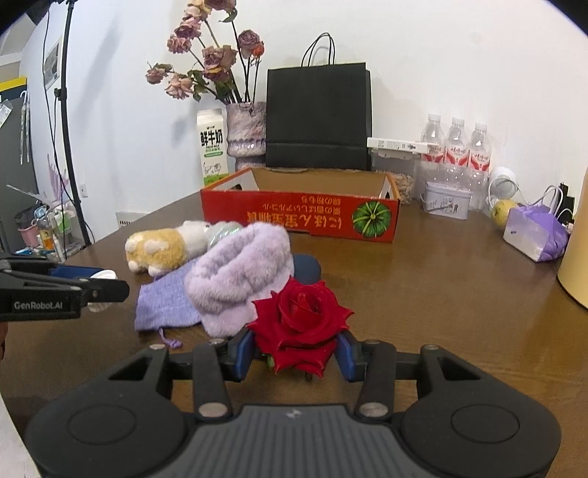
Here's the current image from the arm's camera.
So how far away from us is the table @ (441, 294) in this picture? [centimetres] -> Maybe 28.4 cm.
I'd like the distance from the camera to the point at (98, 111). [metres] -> It's about 0.951 m away.
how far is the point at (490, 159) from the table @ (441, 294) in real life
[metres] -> approx 0.462 m
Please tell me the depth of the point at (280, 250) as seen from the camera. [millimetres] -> Depth: 208 mm.
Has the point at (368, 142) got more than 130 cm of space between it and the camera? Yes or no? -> no
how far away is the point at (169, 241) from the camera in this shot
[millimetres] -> The depth is 307 mm.
